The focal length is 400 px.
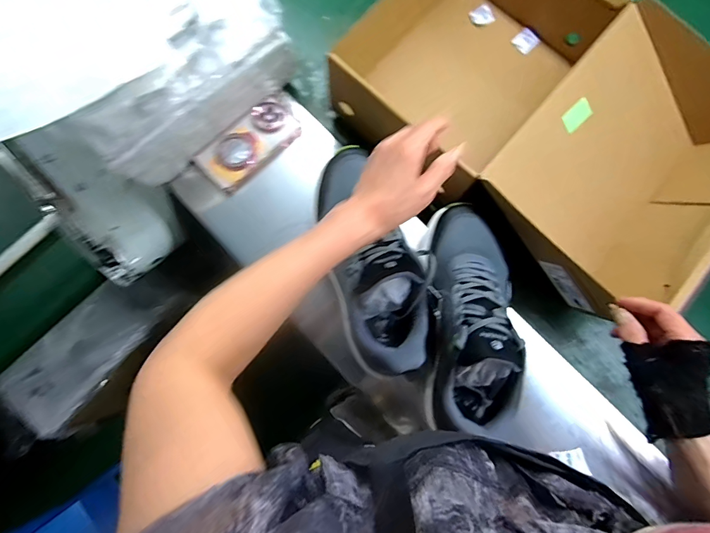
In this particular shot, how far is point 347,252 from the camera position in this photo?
347 millimetres

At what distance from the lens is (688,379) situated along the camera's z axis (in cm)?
34.9

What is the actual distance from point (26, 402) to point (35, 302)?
327 mm

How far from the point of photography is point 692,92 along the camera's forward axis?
61.7 centimetres

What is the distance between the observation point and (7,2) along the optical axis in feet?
1.69

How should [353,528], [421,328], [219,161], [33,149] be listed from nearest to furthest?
[353,528]
[421,328]
[219,161]
[33,149]

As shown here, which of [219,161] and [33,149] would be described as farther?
[33,149]

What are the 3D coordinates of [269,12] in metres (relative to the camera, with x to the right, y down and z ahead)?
(-0.118, -0.350, 0.552)

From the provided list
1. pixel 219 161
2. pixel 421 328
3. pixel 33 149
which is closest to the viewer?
pixel 421 328

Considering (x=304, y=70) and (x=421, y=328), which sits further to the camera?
(x=304, y=70)

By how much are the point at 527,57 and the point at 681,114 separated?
26.2 cm

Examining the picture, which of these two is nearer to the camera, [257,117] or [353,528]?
[353,528]

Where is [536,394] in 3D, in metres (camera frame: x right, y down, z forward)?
(0.252, 0.177, 0.556)

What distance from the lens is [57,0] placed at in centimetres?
52.2

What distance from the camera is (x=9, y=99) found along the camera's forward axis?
1.530 ft

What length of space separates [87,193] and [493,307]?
66.5 centimetres

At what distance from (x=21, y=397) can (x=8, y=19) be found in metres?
0.77

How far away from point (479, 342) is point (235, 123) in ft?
1.54

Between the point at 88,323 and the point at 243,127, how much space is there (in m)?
0.65

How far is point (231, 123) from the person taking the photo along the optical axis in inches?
23.96

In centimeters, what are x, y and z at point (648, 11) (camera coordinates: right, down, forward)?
(42.6, -37.1, 58.1)

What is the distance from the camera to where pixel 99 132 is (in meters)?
0.49

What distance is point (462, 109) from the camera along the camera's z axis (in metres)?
0.80
